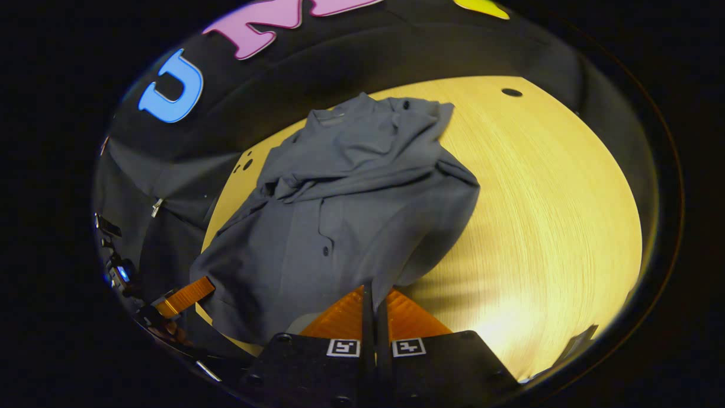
Prompt: Figure out whether the shirt located at 345,197 or point 480,326 is nearer the camera. Answer in JSON.
Response: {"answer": "point 480,326"}

Prompt: Can you tell me which is farther away, point 474,310 or point 356,252? Answer in JSON.
Response: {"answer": "point 356,252"}

Prompt: Need depth of point 438,244 from the camera. (Unit: millimeters) Roughly is fine. Answer in JSON.
Response: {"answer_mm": 198}

Prompt: Camera-to-point 423,91 range, in millimeters? Roughly is fine. Answer in JSON.
Response: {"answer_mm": 401}

Prompt: Need depth of point 504,229 from the camera. (Unit: millimeters) Roughly is fine. Answer in JSON.
Response: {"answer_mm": 181}

Prompt: If I'm looking through this camera, how far away is point 334,226, in millimeters? Roughly is fine. Answer in JSON.
Response: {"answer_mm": 291}

